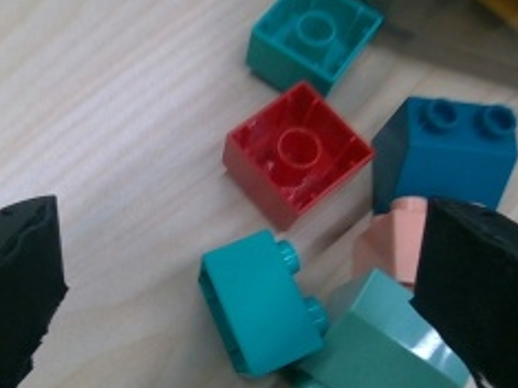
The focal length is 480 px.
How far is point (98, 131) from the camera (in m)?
0.165
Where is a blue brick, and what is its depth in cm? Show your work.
Position in the image: (311, 31)
Edges: (272, 9), (346, 65)
Apparent span = √((346 − 272)² + (65 − 9)²) = 93 px
Real span ≈ 3.1 cm
Depth = focal length × real span ÷ apparent span = 480 × 3.1 ÷ 93 = 16.0 cm
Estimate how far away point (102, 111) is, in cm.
16.8
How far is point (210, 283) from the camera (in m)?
0.122
